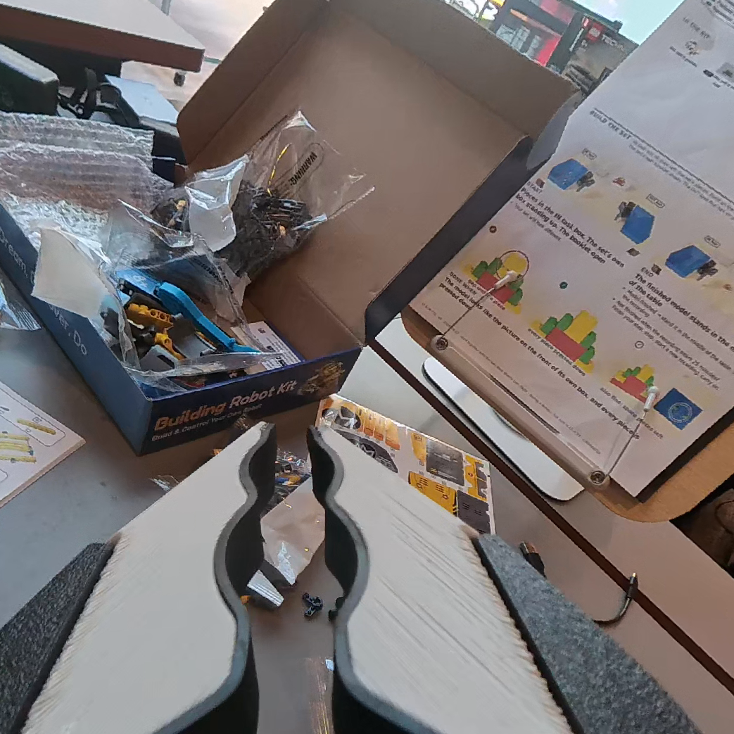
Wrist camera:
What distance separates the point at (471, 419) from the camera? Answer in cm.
65.1 centimeters
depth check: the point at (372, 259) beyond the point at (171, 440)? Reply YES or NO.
YES
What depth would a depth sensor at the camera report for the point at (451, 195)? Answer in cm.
57.1 centimeters
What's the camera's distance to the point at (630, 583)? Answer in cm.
56.1 centimeters
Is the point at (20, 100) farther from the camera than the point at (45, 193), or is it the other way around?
the point at (20, 100)
